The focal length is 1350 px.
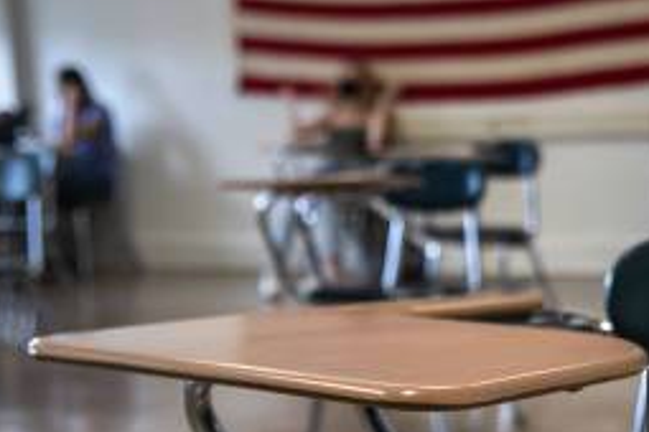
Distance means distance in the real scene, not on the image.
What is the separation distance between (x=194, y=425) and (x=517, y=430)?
2602 mm

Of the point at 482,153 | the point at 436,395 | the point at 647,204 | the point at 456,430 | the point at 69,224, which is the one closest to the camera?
the point at 436,395

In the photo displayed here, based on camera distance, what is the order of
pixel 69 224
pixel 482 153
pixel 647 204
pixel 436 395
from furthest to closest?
pixel 69 224, pixel 647 204, pixel 482 153, pixel 436 395

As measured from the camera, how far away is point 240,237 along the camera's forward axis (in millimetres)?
8730

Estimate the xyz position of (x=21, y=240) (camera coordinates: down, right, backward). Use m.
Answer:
(0.15, -1.77, -8.25)

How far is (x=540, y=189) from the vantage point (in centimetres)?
774

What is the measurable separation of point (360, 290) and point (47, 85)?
6175 millimetres

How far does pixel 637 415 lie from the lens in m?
1.59

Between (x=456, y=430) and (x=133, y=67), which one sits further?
(x=133, y=67)

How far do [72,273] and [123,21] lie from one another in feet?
5.48

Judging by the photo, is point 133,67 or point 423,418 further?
point 133,67

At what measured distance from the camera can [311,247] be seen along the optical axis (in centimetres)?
417

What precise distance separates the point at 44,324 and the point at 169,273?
2200mm

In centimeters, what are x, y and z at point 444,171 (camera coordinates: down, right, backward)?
(-15, 39, -437)

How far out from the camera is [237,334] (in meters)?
1.46

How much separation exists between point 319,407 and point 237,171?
507cm

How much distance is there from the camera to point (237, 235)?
8741 millimetres

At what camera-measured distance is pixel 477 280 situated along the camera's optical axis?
15.1 ft

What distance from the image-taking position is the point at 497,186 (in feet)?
25.8

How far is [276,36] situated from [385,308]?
699cm

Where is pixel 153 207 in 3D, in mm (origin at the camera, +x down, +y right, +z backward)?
(-54, -1095, -8997)

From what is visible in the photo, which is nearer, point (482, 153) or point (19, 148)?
point (482, 153)

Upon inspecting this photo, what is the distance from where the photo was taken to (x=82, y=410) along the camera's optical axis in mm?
4550
